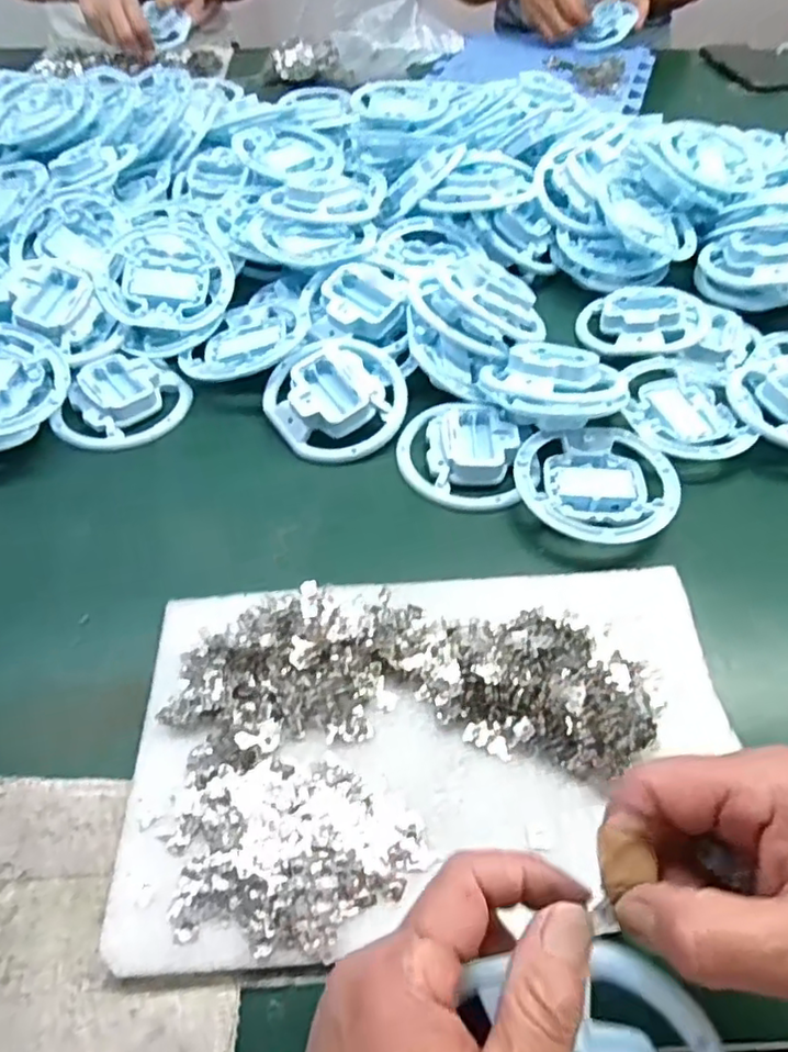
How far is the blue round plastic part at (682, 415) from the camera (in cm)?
49.7
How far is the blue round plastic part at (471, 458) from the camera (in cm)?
46.9
